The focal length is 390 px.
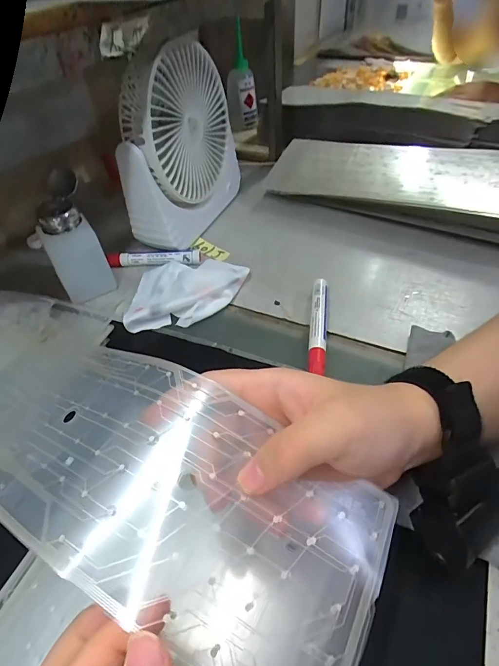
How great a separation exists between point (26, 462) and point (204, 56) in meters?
0.44

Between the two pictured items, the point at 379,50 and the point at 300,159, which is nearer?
the point at 300,159

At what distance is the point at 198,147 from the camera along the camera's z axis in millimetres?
467

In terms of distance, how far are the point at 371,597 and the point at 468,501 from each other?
0.256 ft

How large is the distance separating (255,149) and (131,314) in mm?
470

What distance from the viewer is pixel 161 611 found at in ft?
0.51

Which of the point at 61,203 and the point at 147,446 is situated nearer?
the point at 147,446

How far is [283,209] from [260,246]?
90 mm

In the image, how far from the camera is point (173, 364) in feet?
0.75

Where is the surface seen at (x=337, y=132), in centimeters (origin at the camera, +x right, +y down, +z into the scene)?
(15.1, -34.3, 66.6)

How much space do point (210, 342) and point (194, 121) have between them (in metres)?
0.26

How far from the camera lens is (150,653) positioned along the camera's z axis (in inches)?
5.54

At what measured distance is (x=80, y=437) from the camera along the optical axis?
0.22 metres

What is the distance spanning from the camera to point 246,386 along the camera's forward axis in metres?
0.22

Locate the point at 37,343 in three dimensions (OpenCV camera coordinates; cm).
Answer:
(-16.9, 0.8, 30.9)

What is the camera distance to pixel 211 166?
49.5 cm

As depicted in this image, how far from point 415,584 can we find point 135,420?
192mm

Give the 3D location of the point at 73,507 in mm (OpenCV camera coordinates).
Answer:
(-85, 84, 186)

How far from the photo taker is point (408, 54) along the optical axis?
1236 mm

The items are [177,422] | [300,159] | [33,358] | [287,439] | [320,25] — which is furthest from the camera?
[320,25]

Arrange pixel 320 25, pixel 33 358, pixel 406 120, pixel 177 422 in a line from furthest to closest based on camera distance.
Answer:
pixel 320 25, pixel 406 120, pixel 33 358, pixel 177 422

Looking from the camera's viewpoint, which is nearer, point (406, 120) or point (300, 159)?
point (300, 159)

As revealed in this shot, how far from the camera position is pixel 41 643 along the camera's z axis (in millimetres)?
220
